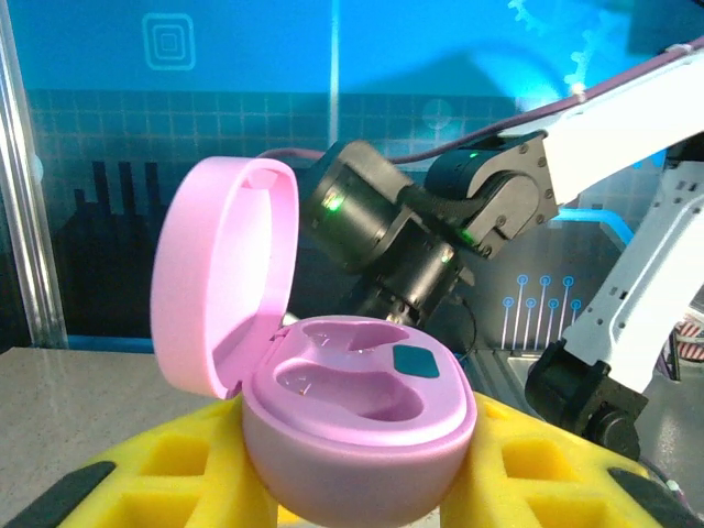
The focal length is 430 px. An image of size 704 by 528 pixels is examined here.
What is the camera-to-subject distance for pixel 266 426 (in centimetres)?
6.6

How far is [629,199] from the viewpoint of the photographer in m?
0.65

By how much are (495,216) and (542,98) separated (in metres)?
0.45

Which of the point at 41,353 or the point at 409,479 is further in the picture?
the point at 41,353

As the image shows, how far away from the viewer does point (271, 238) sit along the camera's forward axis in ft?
0.34

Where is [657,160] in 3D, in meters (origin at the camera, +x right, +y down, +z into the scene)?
(0.454, -0.154, 0.630)

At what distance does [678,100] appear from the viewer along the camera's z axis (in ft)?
0.98

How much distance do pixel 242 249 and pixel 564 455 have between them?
0.234 feet

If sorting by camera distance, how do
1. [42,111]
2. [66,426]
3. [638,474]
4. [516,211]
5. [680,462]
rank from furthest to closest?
[42,111] → [66,426] → [680,462] → [516,211] → [638,474]

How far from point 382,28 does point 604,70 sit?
12.61 inches

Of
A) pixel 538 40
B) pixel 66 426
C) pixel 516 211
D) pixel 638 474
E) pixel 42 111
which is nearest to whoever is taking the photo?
pixel 638 474

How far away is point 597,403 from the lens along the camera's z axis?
347mm

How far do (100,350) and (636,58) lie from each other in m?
0.95

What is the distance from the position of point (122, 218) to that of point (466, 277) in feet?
2.01

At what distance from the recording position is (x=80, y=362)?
0.66m

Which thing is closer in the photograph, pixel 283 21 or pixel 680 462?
pixel 680 462

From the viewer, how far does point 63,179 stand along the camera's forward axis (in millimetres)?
683

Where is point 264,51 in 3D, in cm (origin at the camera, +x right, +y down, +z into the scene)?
(-12.7, -30.7, 61.6)

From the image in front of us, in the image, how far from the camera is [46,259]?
28.02 inches

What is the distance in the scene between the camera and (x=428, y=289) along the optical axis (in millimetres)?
278

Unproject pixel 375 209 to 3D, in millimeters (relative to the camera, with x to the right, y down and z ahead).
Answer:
(14, -33, 261)

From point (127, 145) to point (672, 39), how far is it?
2.648 ft

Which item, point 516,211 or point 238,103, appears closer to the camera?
point 516,211
